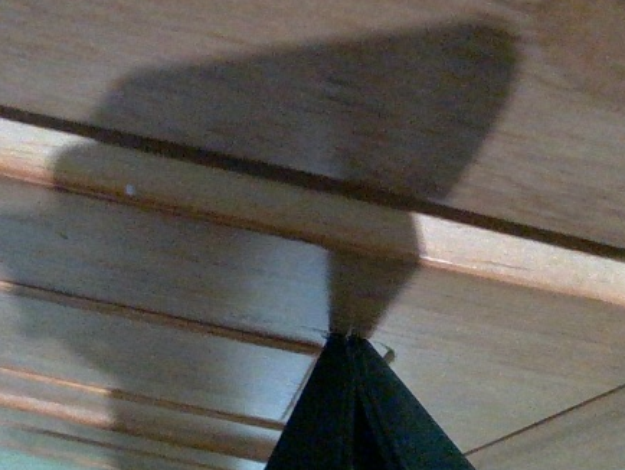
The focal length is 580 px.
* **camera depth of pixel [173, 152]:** 0.066 m
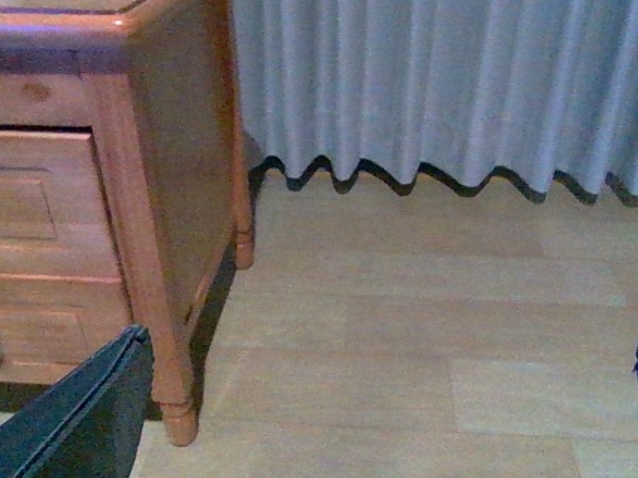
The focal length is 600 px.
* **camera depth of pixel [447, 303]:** 0.937 m
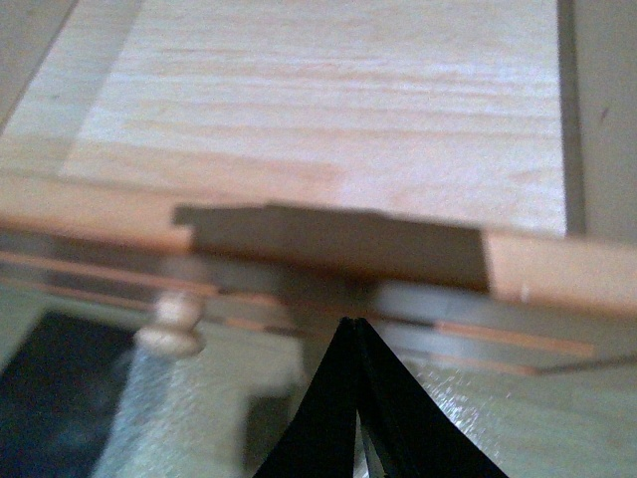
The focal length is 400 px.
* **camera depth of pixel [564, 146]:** 0.181 m
